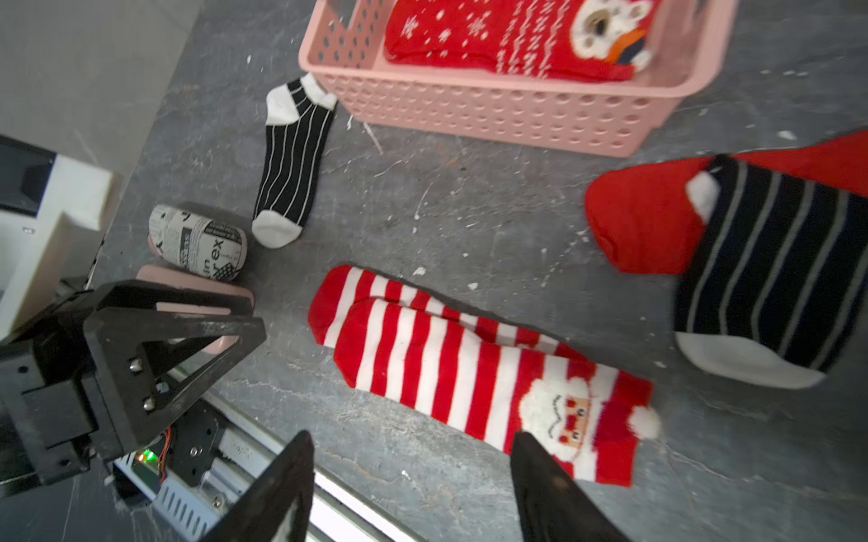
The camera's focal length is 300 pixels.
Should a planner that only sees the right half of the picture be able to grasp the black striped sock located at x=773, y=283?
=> yes
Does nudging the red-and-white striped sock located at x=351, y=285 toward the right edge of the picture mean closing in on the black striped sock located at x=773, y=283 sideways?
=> yes
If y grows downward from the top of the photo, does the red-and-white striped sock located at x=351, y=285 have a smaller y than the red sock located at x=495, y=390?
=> yes
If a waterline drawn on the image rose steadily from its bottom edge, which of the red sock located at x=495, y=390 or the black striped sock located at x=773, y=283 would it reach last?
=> the black striped sock
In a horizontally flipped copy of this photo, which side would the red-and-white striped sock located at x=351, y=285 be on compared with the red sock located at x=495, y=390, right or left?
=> right
